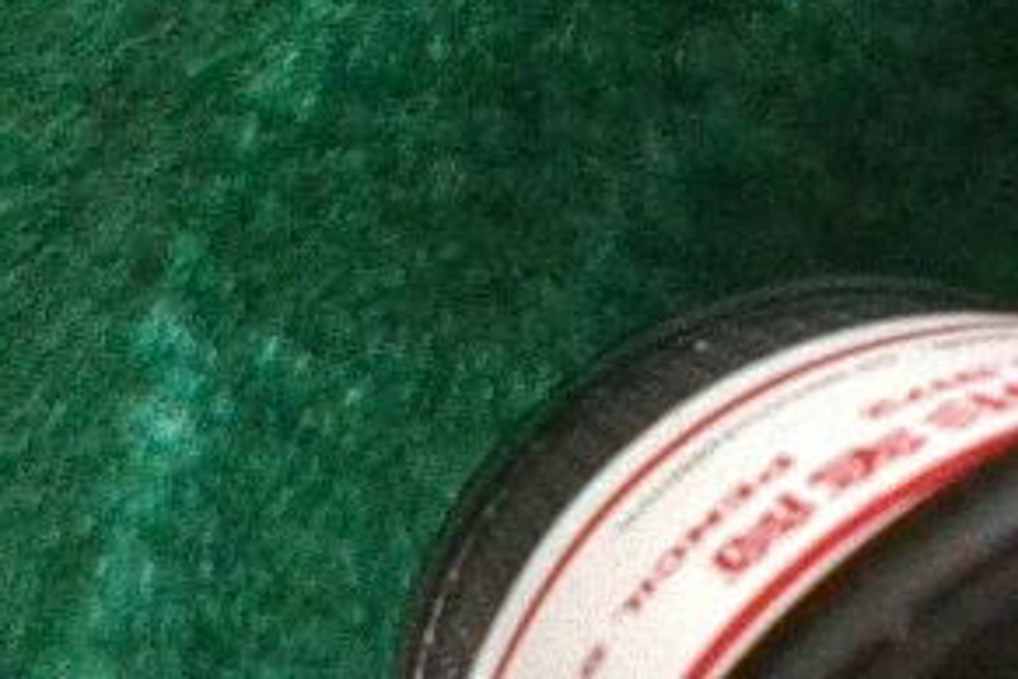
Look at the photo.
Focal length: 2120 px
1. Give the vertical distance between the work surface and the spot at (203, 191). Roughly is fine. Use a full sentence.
Measured up from the work surface, the spot at (203, 191) is at 0 centimetres.
